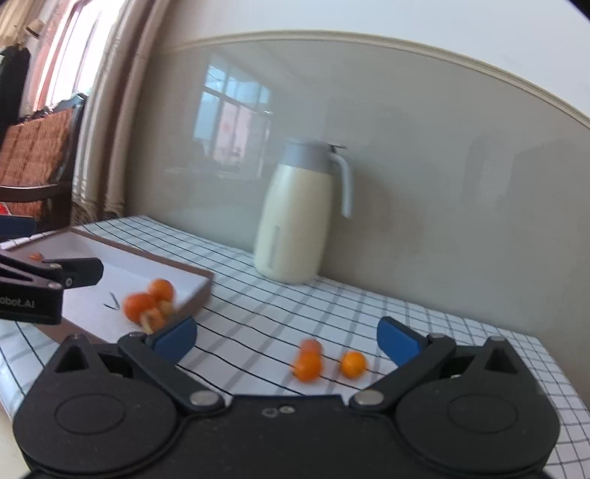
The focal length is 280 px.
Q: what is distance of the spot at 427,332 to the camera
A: about 44.2 cm
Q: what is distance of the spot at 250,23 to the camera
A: about 59.6 cm
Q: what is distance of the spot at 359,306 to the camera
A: about 49.7 cm
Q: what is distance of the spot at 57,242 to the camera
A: about 38.2 cm
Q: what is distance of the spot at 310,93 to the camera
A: about 57.5 cm
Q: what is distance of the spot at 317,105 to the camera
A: about 57.4 cm
